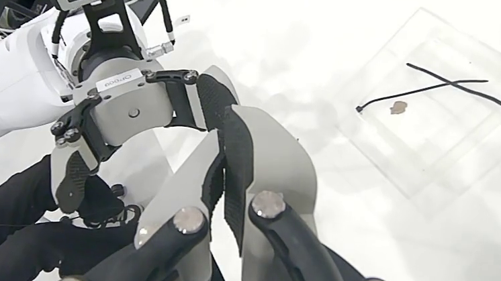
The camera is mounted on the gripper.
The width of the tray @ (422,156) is 5.0 inches.
